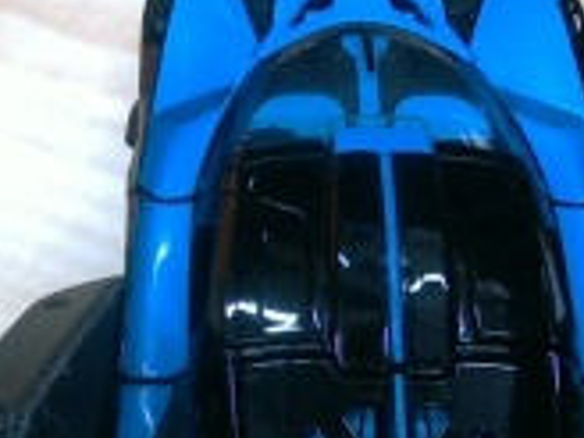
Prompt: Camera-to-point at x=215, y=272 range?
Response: around 80 mm

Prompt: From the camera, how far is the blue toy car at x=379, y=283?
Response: around 76 mm

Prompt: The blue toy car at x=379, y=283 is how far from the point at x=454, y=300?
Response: around 8 mm

